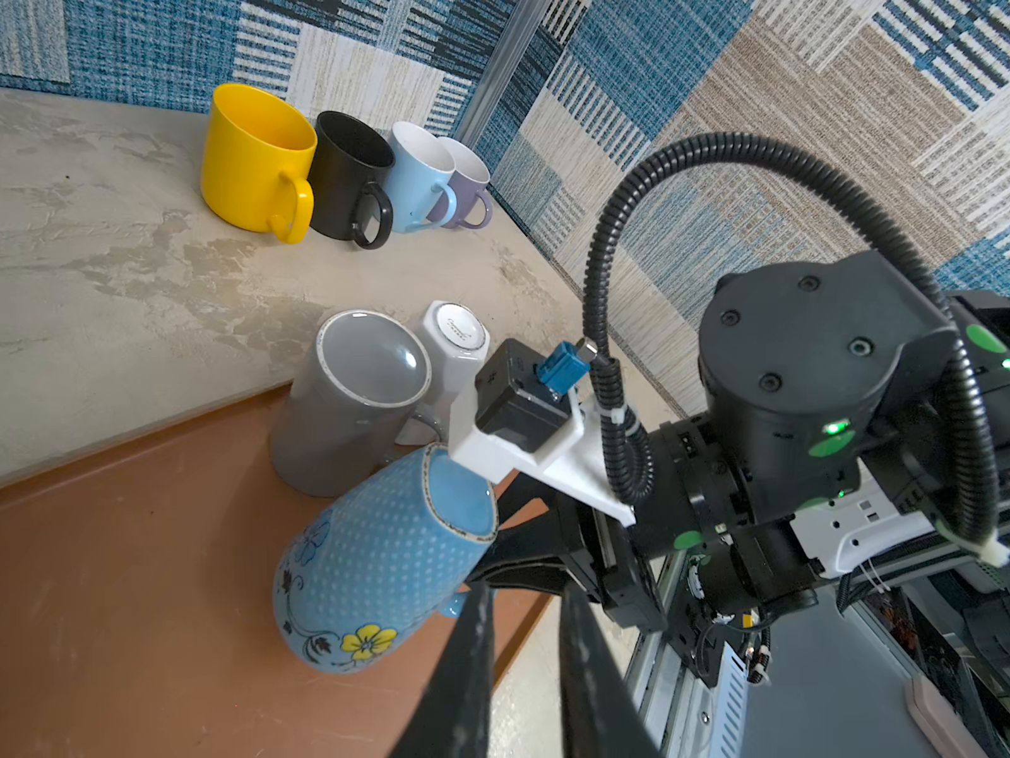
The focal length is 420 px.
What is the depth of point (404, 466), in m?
0.211
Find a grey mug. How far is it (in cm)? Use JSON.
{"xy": [343, 421], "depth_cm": 26.1}
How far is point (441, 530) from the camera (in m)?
0.194
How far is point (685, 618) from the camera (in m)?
0.467
